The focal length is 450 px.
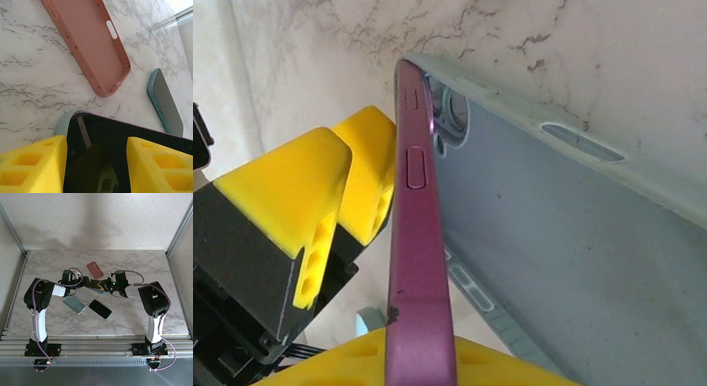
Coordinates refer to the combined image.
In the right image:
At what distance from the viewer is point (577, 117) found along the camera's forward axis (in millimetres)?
113

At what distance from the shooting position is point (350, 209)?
0.195 metres

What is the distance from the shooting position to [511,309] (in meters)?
0.162

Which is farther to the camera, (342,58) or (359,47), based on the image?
(342,58)

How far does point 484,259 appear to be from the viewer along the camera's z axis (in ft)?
0.557

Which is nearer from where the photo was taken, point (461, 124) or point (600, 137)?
point (600, 137)

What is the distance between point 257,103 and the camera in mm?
565

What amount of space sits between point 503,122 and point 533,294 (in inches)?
2.24

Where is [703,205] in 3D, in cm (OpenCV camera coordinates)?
(4.7, 0.2, 8.6)

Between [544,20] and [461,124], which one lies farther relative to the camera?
[461,124]

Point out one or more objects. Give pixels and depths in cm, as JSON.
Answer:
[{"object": "pale blue case", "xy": [591, 272], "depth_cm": 12.3}]

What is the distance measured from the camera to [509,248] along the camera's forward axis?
154 mm

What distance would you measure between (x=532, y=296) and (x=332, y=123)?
19.6 cm

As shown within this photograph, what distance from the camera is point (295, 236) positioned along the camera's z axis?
133mm

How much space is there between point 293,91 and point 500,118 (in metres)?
0.281

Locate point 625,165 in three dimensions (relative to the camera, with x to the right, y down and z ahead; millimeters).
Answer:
(39, -6, 100)

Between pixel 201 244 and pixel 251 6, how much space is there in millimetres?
405

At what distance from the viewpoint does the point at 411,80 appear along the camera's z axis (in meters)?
0.140
